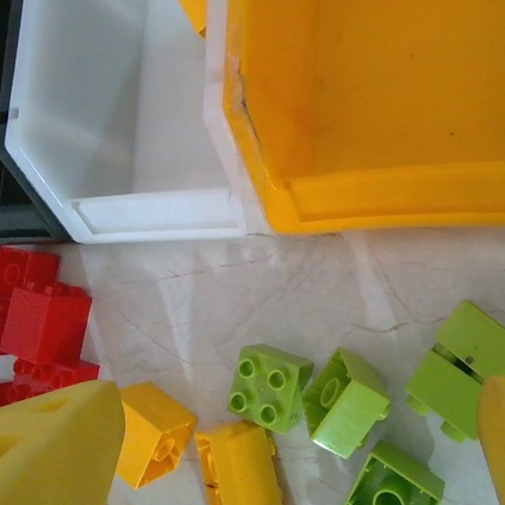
1. the lime green lego near (270, 379) broader than 2.1 in
1) Yes
2) No
2
2. nearer the camera? the lime green lego near (270, 379) or the white bin near (107, 136)
1) the white bin
2) the lime green lego
2
3. camera to the orange-yellow bin near (411, 76) distance pls
1) 13.6 in
2) 9.0 in
2
